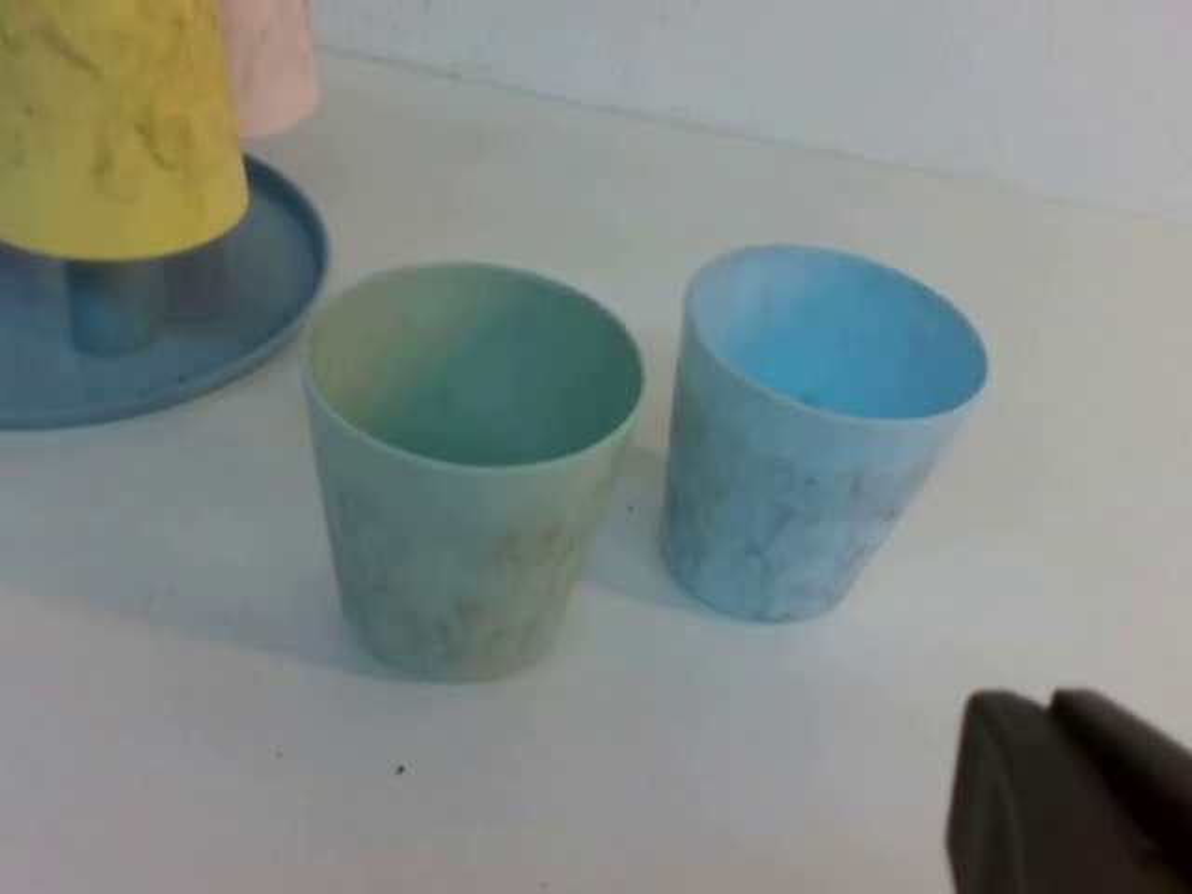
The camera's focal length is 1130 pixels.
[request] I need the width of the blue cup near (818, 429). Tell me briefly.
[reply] 69 millimeters
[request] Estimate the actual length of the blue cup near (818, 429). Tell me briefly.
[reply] 105 millimeters.
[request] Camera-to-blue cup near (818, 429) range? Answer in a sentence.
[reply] The depth is 263 millimeters.
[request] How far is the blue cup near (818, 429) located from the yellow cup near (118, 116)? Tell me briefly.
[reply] Best guess: 192 millimeters.
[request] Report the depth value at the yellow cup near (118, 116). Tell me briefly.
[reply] Somewhere near 288 millimeters.
